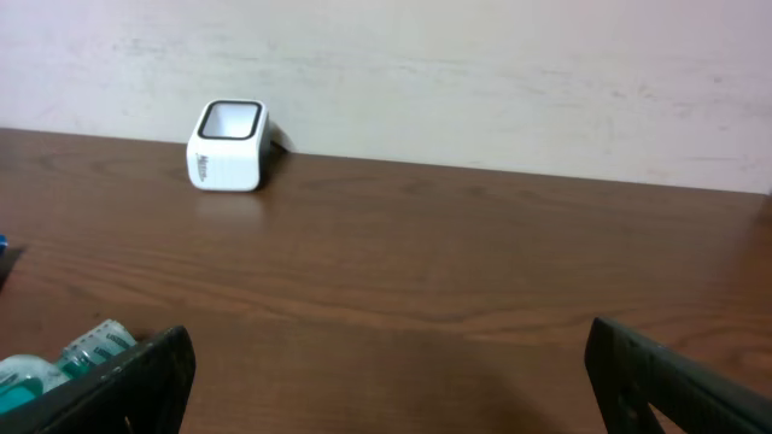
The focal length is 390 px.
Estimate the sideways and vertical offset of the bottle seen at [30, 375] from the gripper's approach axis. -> 20.4 centimeters to the left, then 10.7 centimeters down.
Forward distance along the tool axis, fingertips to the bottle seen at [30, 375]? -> ~9.3 centimeters.
